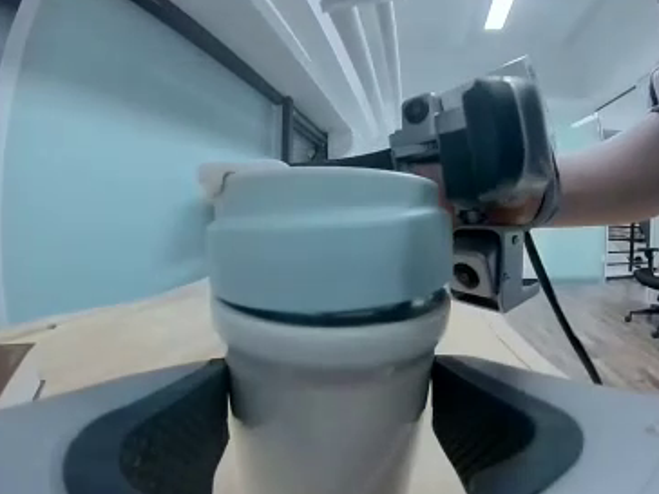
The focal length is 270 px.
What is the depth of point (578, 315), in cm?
226.3
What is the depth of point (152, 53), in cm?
86.1
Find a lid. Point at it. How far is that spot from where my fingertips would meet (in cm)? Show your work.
Where the fingertips would meet: pixel (346, 357), depth ≈ 11.0 cm
Lid: pixel (299, 239), depth ≈ 6.0 cm
Ahead = object depth - fingertip depth = 6.0 - 11.0 = -5.0 cm
Right of the fingertips ≈ -1.4 cm
Down from the fingertips ≈ -5.2 cm
Distance = sqrt(ahead^2 + right^2 + down^2) = sqrt((-5.0)^2 + (-1.4)^2 + (-5.2)^2) = 7.3 cm
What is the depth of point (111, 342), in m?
0.32
